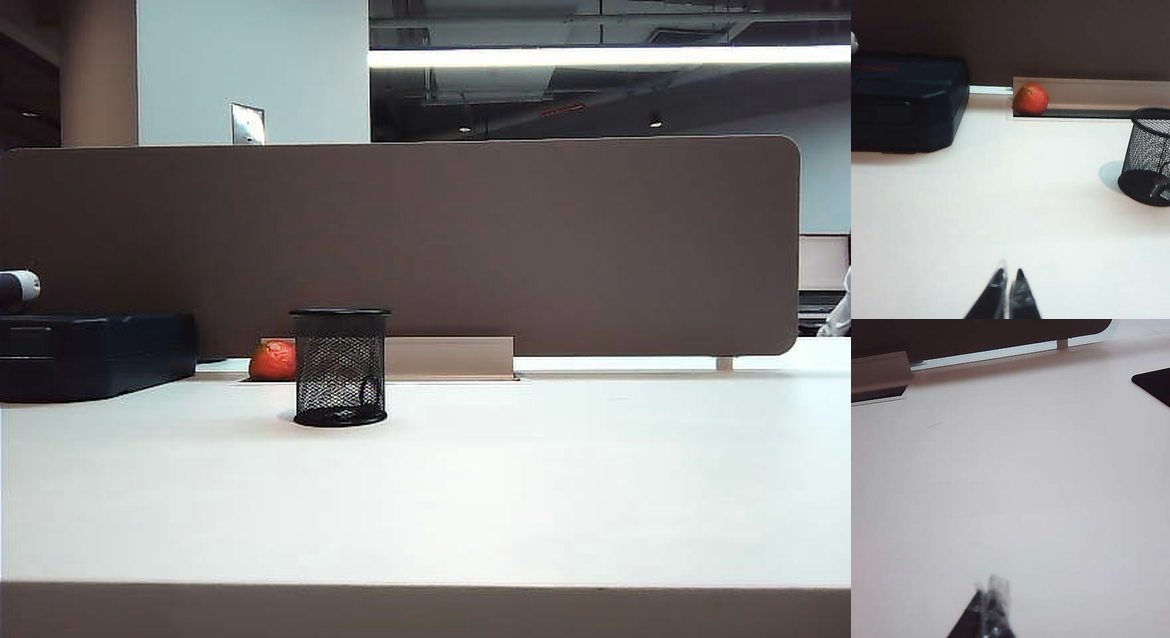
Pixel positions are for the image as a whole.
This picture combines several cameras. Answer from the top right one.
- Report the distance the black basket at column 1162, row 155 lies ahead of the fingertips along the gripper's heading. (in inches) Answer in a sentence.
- For the fingertips to be even with the black basket at column 1162, row 155, the arm must advance 9.6 inches.
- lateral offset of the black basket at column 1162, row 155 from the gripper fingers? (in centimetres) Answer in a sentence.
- Compared with the fingertips, the black basket at column 1162, row 155 sits off to the side by 14.9 centimetres to the right.
